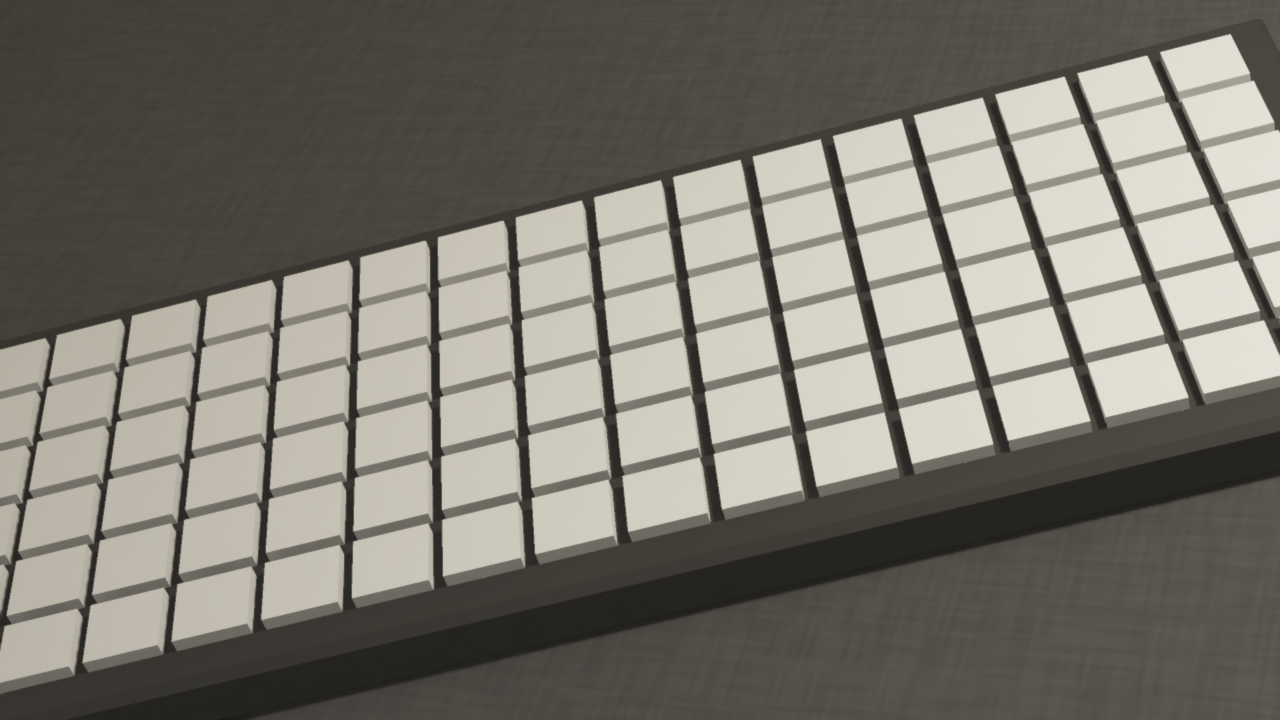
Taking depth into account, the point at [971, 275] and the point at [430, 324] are 124mm apart.
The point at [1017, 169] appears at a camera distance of 516mm.
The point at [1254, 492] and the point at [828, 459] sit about 82mm from each other.
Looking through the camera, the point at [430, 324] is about 529mm away.
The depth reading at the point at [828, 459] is 460mm.
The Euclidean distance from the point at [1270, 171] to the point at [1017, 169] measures 56mm.
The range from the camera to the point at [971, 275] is 490mm.
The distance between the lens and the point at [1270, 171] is 490mm.
